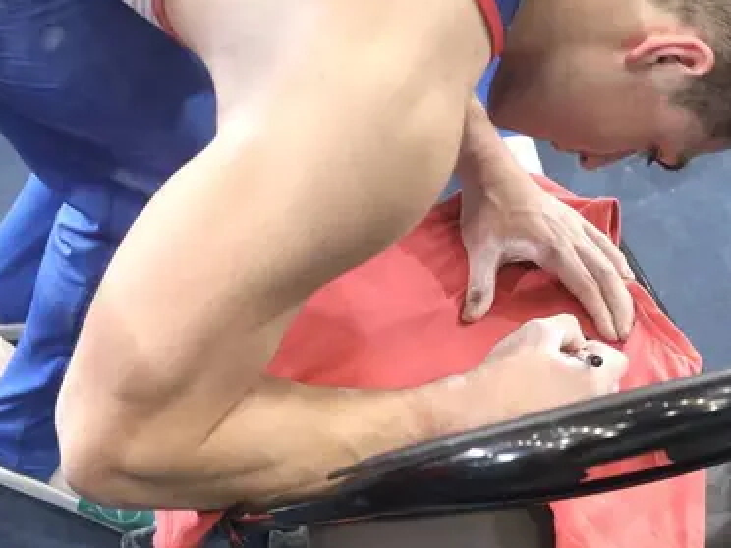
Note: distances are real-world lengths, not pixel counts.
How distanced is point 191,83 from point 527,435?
0.54 metres

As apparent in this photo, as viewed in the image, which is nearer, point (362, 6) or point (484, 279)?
point (362, 6)

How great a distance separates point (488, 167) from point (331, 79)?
0.47m

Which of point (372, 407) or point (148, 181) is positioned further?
point (148, 181)

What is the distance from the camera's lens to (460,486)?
692 mm

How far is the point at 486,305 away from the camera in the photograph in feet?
3.64

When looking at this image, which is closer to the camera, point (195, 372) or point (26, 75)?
point (195, 372)

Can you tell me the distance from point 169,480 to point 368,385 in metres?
0.23

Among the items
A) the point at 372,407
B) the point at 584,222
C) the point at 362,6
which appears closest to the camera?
the point at 362,6

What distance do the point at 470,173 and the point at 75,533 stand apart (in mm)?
689

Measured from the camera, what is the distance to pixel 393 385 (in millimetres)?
1039

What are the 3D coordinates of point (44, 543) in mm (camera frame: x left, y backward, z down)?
(375, -1557, 314)

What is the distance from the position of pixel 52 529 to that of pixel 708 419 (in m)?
1.07

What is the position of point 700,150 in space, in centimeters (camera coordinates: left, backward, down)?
(-29, -111, -11)

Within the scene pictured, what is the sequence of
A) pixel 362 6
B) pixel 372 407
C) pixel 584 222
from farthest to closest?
pixel 584 222 > pixel 372 407 > pixel 362 6

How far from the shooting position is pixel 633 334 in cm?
112

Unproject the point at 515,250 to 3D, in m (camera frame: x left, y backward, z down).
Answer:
(-0.13, -1.15, -0.02)

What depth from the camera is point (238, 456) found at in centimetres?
87

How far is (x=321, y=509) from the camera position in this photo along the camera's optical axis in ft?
2.47

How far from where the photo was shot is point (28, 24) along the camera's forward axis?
3.41 feet

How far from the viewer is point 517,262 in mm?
1163

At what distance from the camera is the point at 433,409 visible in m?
0.97

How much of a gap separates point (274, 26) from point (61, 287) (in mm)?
649
